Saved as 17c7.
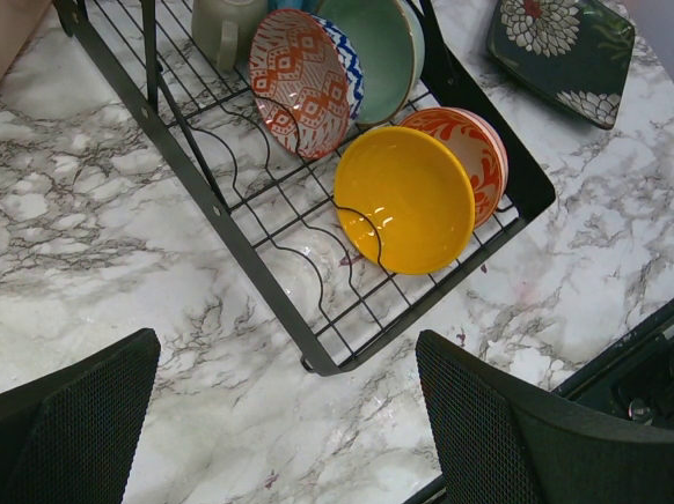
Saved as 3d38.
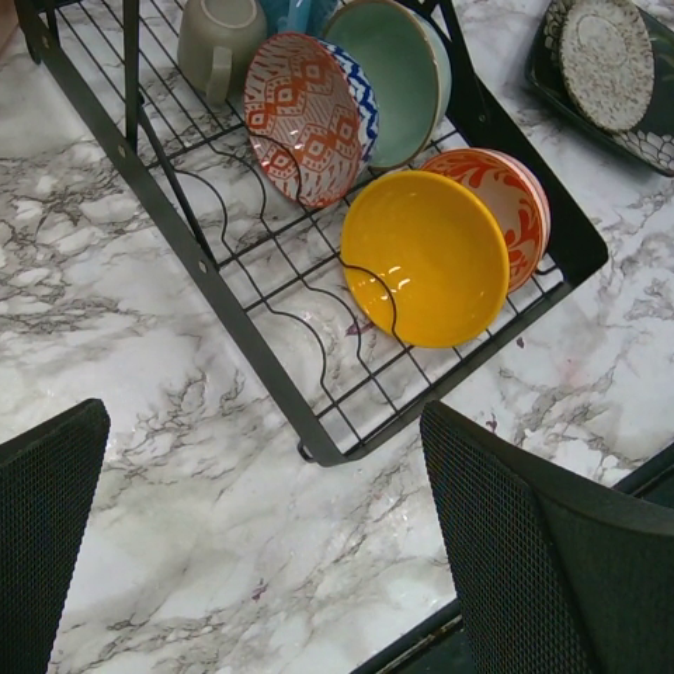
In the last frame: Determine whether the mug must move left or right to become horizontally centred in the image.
right
